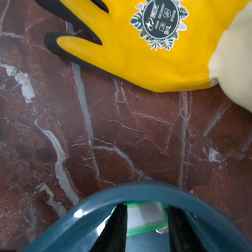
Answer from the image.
> Give me the in-plane correction for aiming the gripper at the green tag at column 146, row 216. Report lengths in cm. Tell me briefly.
Go 0.1 cm left and 2.3 cm down.
> What's the fingertip-to-target distance if the target is the yellow glove at column 146, row 47? Report lengths in cm. Tell me briefly.
roughly 10.9 cm
> What is the depth gap between the gripper fingertips and the green tag at column 146, row 216, along the approach direction only? Report lengths in cm. Tell me briefly.
About 1.1 cm along the axis.
